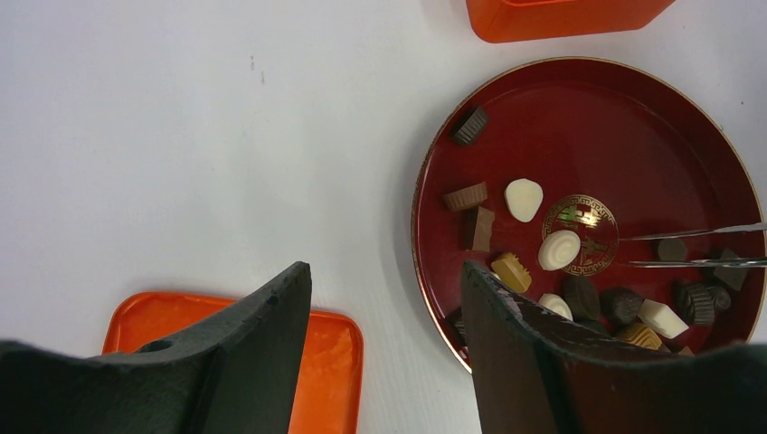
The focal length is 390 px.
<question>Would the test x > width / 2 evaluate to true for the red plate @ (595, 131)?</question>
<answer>yes</answer>
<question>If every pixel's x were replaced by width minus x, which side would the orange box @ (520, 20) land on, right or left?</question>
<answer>left</answer>
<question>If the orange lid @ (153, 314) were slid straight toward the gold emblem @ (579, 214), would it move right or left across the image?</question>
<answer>right</answer>
